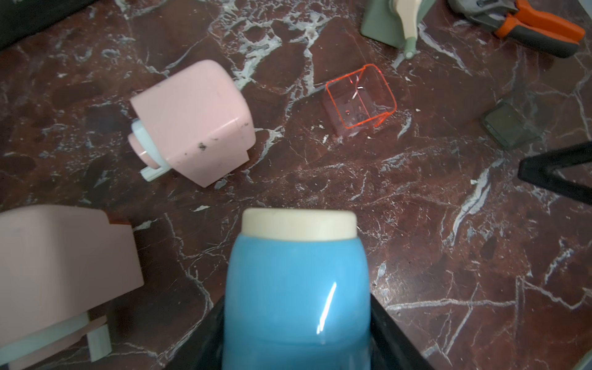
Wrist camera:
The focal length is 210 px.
(1) Tell me if the spot at pixel 152,121 is nearer to the camera than 200 millimeters. True or false?
Solution: True
(2) At what distance from the camera does the spot at pixel 215,215 appear? Roughly is fine.
Solution: 198 millimeters
(3) Compute the depth of the spot at pixel 276,259 in camera coordinates. Roughly is fine.
Solution: 68 millimeters
(4) Is the separation between the spot at pixel 287,217 and the camera under 200 millimeters? True or false?
Solution: True
(5) From the camera, how far is the spot at pixel 136,14? Roughly is fine.
Solution: 230 millimeters
(6) Find the distance between the spot at pixel 254,79 and the camera. Roughly is fine.
Solution: 232 millimeters
(7) Compute the depth of the spot at pixel 64,197 in camera coordinates. Roughly is fine.
Solution: 185 millimeters
(8) I'd like to know the distance between the spot at pixel 276,259 and the spot at pixel 254,79. Roughly is fine.
Solution: 215 millimeters
